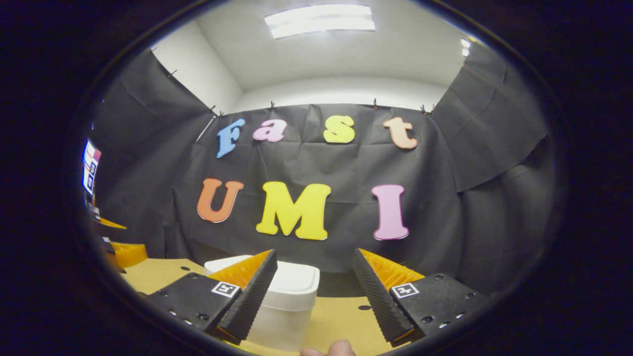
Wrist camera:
If I'm looking through this camera, how far away is the spot at <273, 129>? Tell me briefly.
Answer:
94.2 cm, roughly.
Compute the depth of the spot at <222, 251> in camera coordinates. Answer in a sentence.
Answer:
The depth is 62.3 cm.
Can you estimate how far the spot at <330, 76> is from the spot at <222, 251>? Tell me briefly.
Answer:
approx 266.4 cm
Estimate the distance from the camera to the spot at <400, 195>. Tell me briefly.
Answer:
Estimated at 66.2 cm.
How big is the depth gap between the spot at <321, 85> and the spot at <323, 258>? Answer in a sentence.
Answer:
It's 120.4 cm farther away.
How far is the spot at <303, 257> from where the picture was taken? Tell me briefly.
Answer:
About 61.6 cm.
Let me know the depth of the spot at <330, 76>. Answer in a sentence.
Answer:
That's 189.0 cm.
For the log: distance between the spot at <400, 195> and the spot at <303, 257>? Tell me briefly.
Answer:
Around 54.2 cm, point to point.
